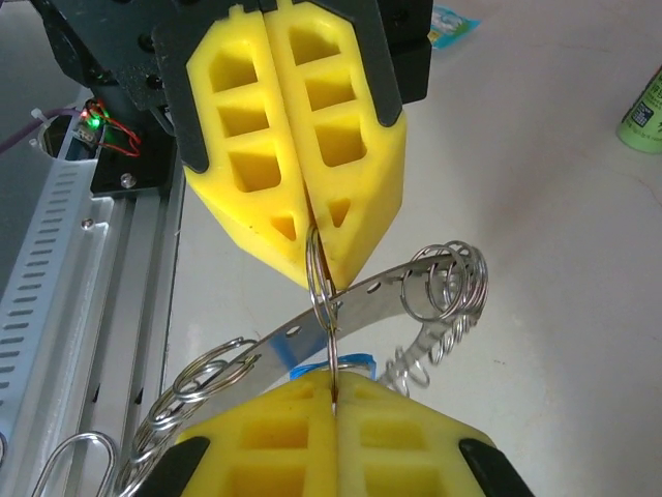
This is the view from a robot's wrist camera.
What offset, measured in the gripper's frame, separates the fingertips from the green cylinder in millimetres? right by 280 mm / up by 4 mm / forward by 311 mm
